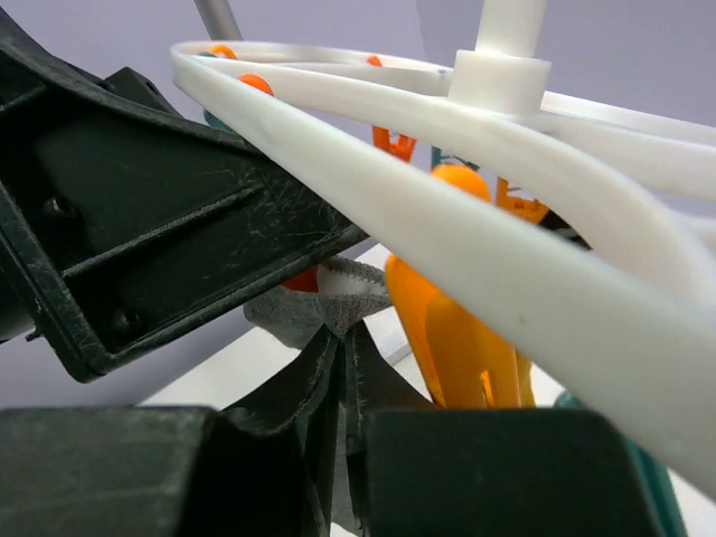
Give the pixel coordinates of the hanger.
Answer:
[470, 247]

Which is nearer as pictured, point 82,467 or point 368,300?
point 82,467

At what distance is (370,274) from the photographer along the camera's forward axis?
0.436 feet

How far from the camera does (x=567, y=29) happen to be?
0.447 metres

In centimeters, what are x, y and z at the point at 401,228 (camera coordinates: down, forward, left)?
(-0.8, 8.0, -0.7)

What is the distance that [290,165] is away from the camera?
9.9 cm

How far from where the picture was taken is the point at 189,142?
0.109m

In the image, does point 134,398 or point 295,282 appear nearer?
point 295,282

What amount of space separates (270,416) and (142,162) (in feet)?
0.231

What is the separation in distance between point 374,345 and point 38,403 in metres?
0.690

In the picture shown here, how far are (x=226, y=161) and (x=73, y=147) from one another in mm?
35

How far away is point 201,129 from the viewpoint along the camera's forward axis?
108mm

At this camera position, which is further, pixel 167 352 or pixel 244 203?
pixel 167 352

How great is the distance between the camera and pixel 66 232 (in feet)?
0.333

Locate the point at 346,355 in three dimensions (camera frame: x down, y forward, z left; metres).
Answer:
(0.021, 0.110, 0.003)

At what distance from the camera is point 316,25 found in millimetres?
559

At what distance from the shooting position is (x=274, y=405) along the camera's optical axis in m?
0.079

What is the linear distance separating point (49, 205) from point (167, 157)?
0.028 metres
